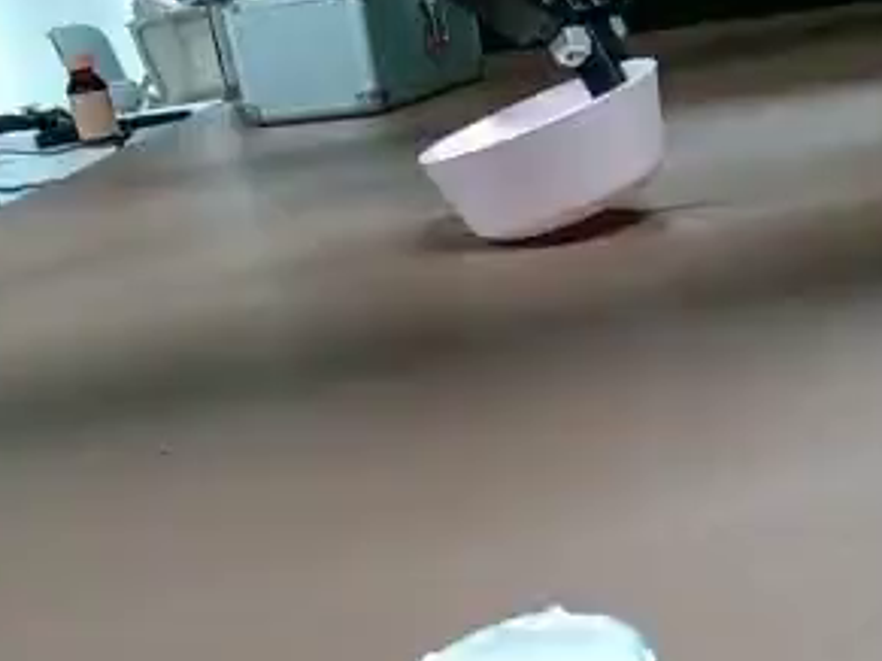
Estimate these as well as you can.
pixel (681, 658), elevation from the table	0 mm.
